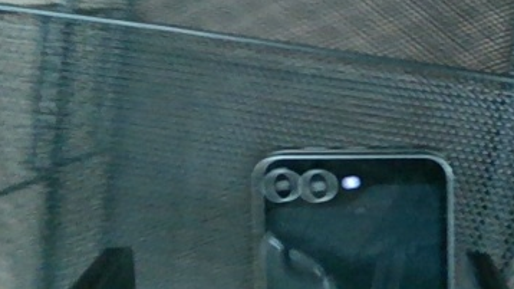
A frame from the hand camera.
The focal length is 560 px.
Prompt: Verify: TCP axis passes within 50 millimetres of the phone.
Response: yes

Prompt: Along the line the hand is pointing, how far ahead of the fingertips does the phone lie in millimetres? Digits only.
Response: 38

